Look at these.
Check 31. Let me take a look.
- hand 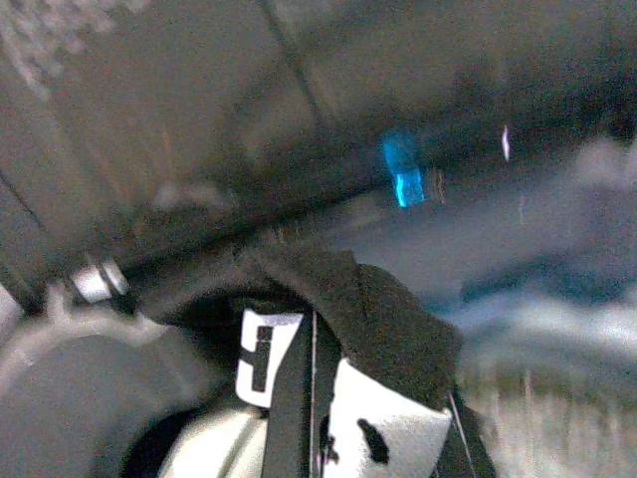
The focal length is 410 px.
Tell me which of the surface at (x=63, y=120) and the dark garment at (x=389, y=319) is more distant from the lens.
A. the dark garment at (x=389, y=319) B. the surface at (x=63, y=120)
B. the surface at (x=63, y=120)
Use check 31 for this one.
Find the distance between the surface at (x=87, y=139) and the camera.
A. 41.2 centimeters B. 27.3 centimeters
B. 27.3 centimeters
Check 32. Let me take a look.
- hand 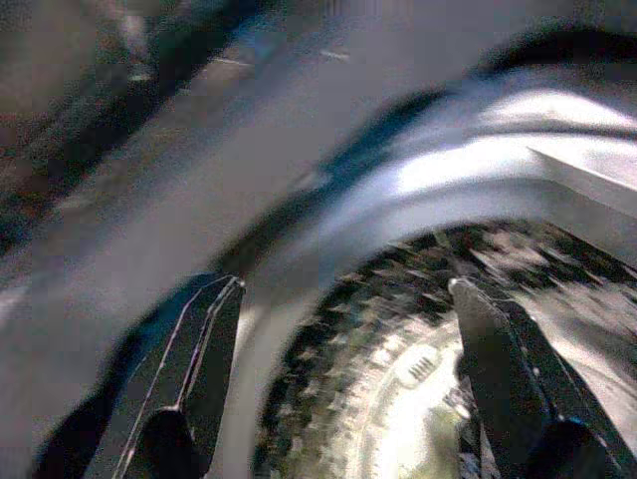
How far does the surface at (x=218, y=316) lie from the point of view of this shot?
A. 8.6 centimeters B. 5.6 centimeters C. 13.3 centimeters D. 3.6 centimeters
A. 8.6 centimeters
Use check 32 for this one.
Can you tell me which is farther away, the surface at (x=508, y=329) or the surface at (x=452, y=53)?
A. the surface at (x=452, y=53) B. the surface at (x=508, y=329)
A. the surface at (x=452, y=53)
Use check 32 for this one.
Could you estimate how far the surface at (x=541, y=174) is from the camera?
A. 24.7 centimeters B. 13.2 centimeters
A. 24.7 centimeters
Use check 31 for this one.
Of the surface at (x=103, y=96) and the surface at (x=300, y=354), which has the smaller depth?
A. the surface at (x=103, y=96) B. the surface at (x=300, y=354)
B. the surface at (x=300, y=354)
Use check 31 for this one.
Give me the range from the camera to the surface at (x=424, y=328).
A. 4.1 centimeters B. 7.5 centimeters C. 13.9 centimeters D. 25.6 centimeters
B. 7.5 centimeters
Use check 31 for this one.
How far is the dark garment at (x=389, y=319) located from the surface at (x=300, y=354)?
1.8 centimeters
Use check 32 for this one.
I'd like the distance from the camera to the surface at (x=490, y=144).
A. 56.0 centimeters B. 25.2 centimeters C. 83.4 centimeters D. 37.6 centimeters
B. 25.2 centimeters
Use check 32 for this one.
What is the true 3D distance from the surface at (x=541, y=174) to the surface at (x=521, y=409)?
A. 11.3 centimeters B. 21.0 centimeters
B. 21.0 centimeters
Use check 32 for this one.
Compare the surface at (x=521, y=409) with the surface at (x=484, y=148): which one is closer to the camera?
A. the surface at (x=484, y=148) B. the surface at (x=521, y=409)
B. the surface at (x=521, y=409)
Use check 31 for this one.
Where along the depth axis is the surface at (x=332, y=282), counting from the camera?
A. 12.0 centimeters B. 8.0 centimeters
B. 8.0 centimeters
